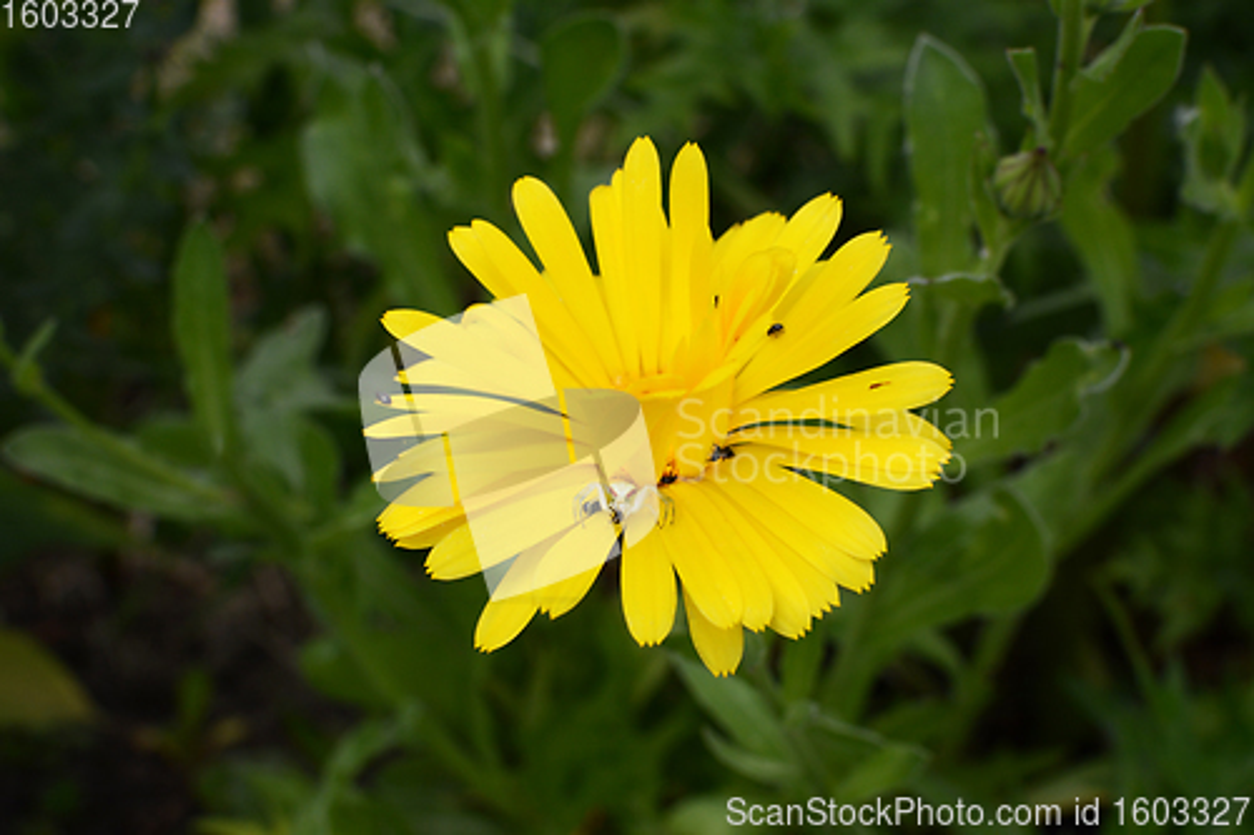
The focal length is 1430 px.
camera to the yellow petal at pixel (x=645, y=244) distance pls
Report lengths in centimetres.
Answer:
~15.7 centimeters
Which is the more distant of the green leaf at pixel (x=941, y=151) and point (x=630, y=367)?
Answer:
the green leaf at pixel (x=941, y=151)
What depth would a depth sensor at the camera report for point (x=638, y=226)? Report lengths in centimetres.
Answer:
~15.7 centimeters
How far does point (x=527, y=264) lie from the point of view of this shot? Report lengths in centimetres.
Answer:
~15.8 centimeters
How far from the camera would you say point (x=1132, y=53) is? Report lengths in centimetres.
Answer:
~17.6 centimeters
